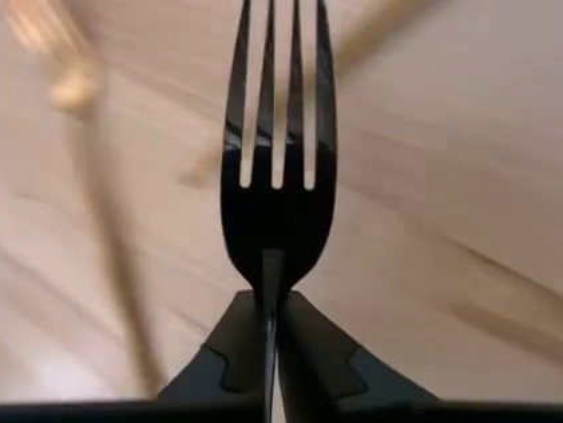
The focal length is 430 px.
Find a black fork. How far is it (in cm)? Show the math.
Location: (276, 218)
Edges: (225, 240), (325, 240)
Apparent size = 325 − 225 = 100 px
Physical size ≈ 2.3 cm
Distance = focal length × physical size ÷ apparent size = 430 × 2.3 ÷ 100 = 9.9 cm
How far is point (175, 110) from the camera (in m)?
0.151
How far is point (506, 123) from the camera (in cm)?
10.8
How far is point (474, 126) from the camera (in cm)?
11.1
